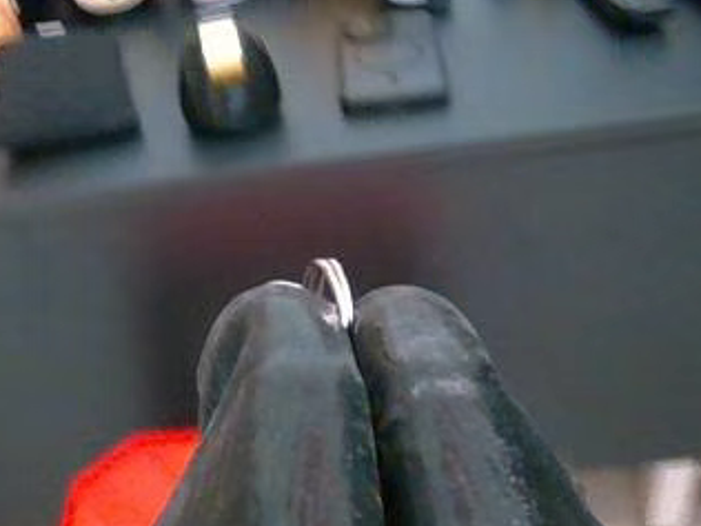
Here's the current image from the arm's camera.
Pixel x=500, y=425 appears at a camera distance of 6.9 centimetres.
Of pixel x=511, y=504 and pixel x=5, y=125, the one sitting further away is pixel x=5, y=125.
Measured from the camera, pixel x=282, y=127 is 61.4 centimetres away.
